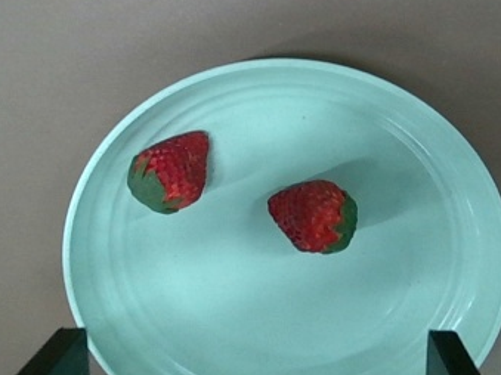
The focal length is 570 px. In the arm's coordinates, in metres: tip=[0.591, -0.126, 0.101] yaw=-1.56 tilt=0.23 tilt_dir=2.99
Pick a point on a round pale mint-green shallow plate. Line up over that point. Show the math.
Round pale mint-green shallow plate: at (467, 210)
Going straight down, the gripper lands at: (279, 205)
Error right in the picture ≈ 0.083 m
Error up in the picture ≈ -0.006 m
Picture right, in the arm's axes = (cos(yaw), sin(yaw)) = (cos(-1.56), sin(-1.56)) = (0.011, -1.000)
Picture up, in the arm's axes = (-sin(yaw), cos(yaw)) = (1.000, 0.011)
Move = error right · picture right + error up · picture up = 0.083 · (0.011, -1.000) + (-0.006) · (1.000, 0.011) = (-0.005, -0.083) m
New position = tip + move = (0.591, -0.126) + (-0.005, -0.083) = (0.586, -0.209) m
Length of the move = √((-0.005)² + (-0.083)²) = 0.083 m
Lined up already (within 0.02 m)? 0.083 ≥ 0.02, so no
